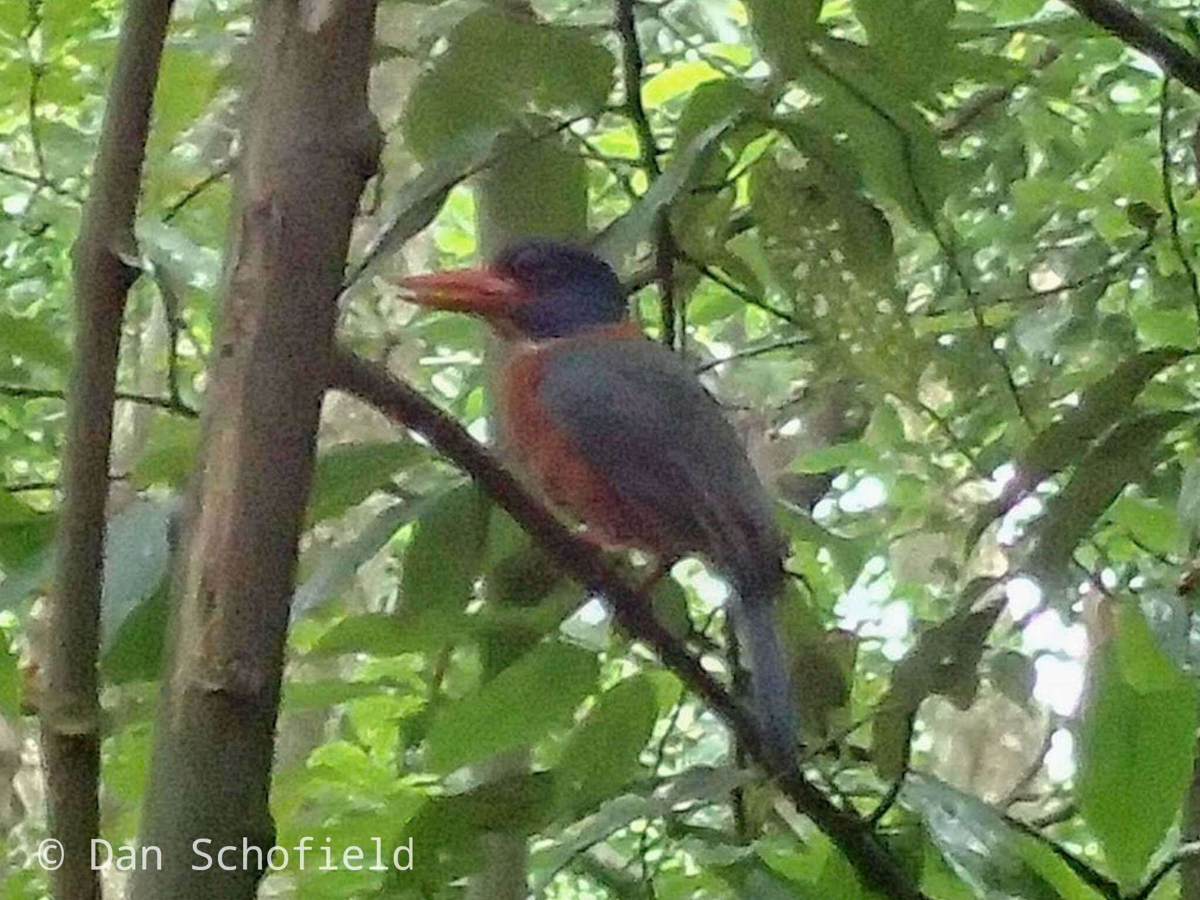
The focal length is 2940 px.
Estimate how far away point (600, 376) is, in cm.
190.4
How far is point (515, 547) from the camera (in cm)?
153.5
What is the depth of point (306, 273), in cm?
113.0
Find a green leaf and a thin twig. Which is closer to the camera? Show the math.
Green leaf: at (1134, 746), depth ≈ 128.2 cm
Thin twig: at (935, 231), depth ≈ 143.2 cm
Depths: 128.2 < 143.2
Answer: green leaf
